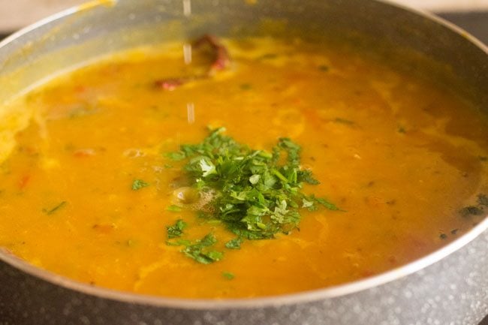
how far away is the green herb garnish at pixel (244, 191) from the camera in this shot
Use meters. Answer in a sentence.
From where the picture was taken, the green herb garnish at pixel (244, 191) is about 0.422 m away.
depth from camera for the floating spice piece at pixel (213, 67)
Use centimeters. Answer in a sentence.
From the lens, the floating spice piece at pixel (213, 67) is about 52.9 cm away.
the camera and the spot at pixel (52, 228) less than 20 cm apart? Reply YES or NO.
NO
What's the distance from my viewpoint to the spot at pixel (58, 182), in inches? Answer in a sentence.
In this image, the depth of the spot at pixel (58, 182) is roughly 17.8 in.
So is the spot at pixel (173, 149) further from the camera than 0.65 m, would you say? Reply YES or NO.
NO
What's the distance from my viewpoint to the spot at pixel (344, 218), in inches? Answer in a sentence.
The z-distance from the camera to the spot at pixel (344, 218) is 16.8 in.
